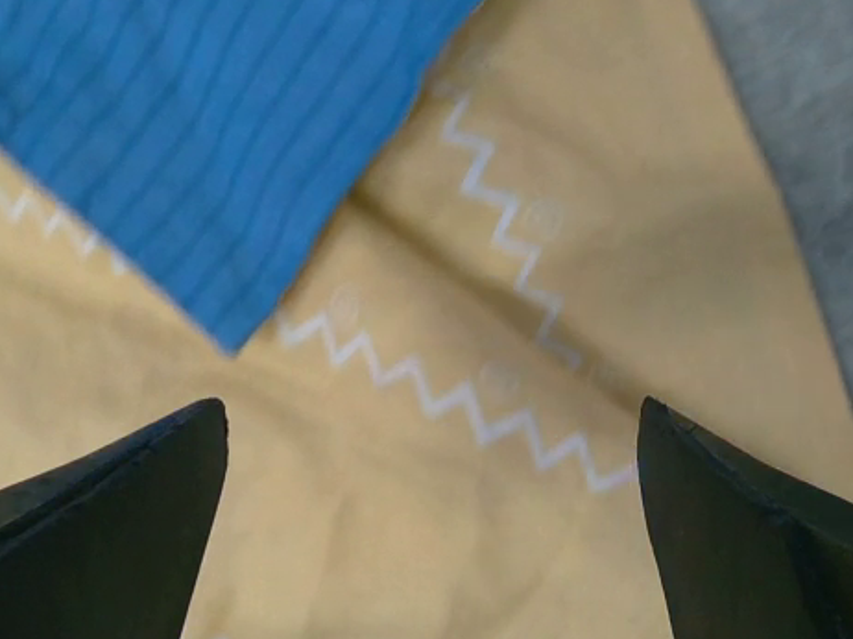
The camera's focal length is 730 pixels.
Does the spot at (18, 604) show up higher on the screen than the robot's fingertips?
no
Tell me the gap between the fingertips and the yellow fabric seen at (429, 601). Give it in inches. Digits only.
4.1
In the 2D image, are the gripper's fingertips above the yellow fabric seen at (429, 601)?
yes
